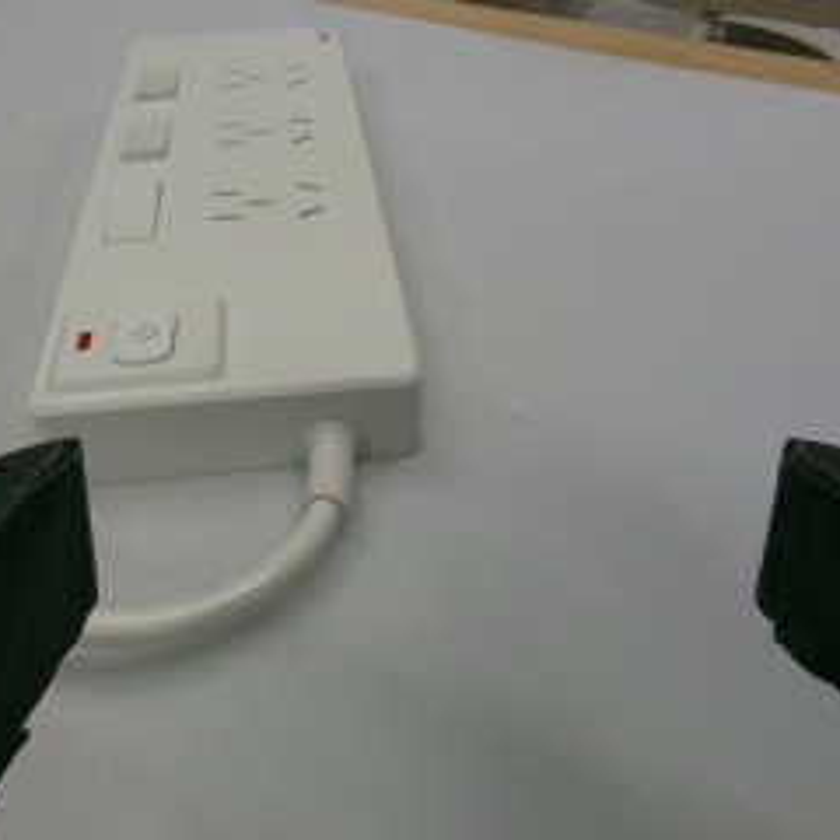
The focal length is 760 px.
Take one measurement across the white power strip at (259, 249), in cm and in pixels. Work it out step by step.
True size ≈ 8.3 cm
Endpoints: (69, 266), (386, 238)
Size in pixels = √((386 - 69)² + (266 - 238)²) = 318 px
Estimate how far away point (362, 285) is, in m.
0.19
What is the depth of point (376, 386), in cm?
16.5
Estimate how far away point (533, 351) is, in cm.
20.5
